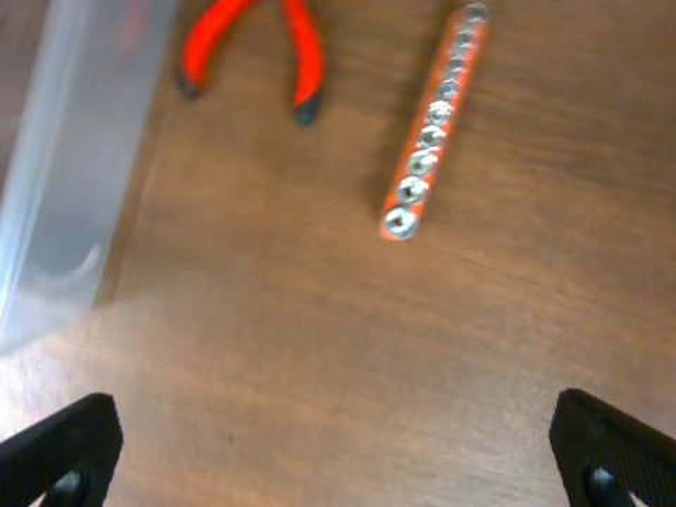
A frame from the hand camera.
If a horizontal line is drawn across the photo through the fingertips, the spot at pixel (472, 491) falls below it.
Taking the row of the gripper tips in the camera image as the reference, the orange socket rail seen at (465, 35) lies above it.
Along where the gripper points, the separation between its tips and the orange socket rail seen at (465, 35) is 7.2 inches.
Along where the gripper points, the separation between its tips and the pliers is 7.1 inches.
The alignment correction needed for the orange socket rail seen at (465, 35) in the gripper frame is 2.5 inches right and 2.8 inches up.
